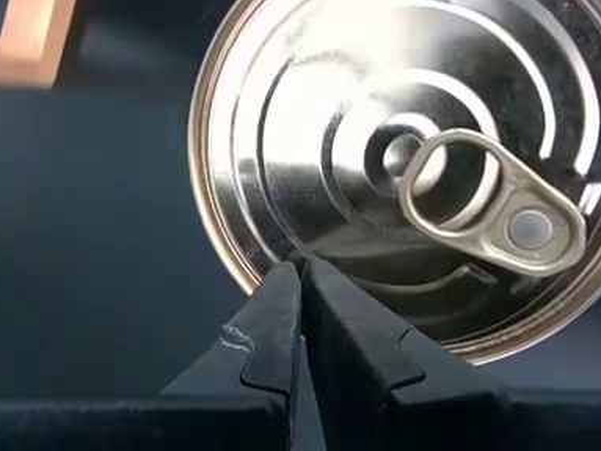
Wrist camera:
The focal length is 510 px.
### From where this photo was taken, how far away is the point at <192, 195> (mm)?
Approx. 162 mm.

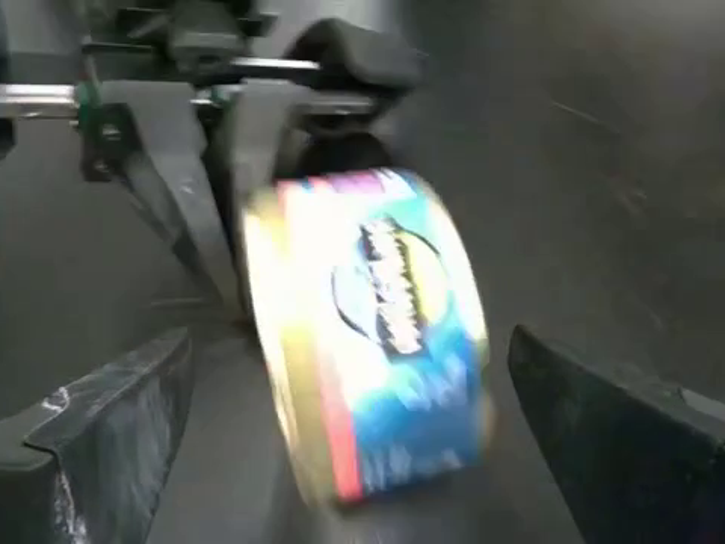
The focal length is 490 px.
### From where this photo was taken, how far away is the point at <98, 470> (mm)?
Approx. 64 mm.

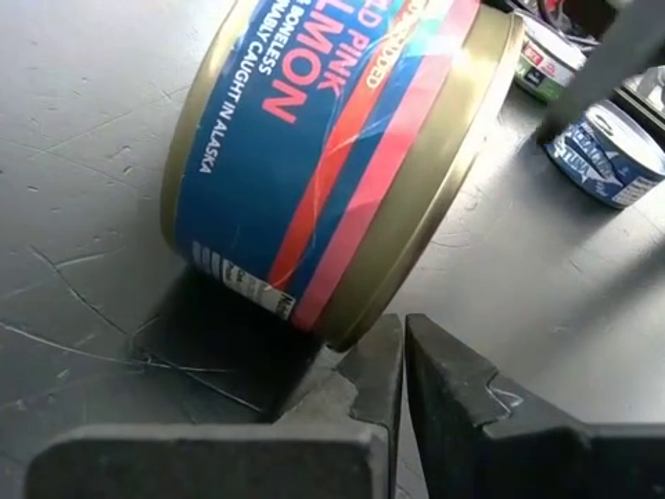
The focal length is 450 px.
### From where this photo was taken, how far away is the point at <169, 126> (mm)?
Approx. 148 mm.

